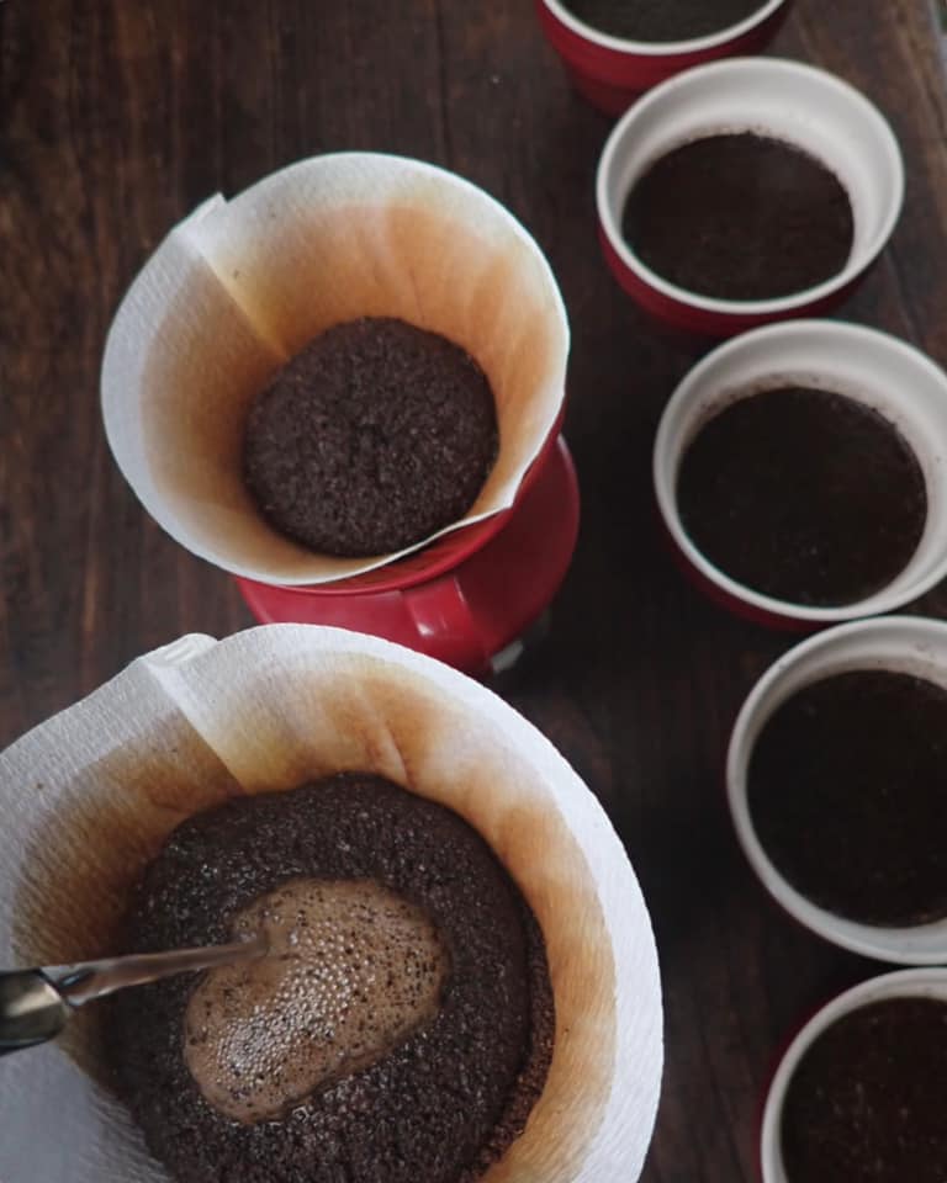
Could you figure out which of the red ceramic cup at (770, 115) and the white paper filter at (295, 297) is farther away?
red ceramic cup
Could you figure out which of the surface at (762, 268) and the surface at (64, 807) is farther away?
surface at (762, 268)
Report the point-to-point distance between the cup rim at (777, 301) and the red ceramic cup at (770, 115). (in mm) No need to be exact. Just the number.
71
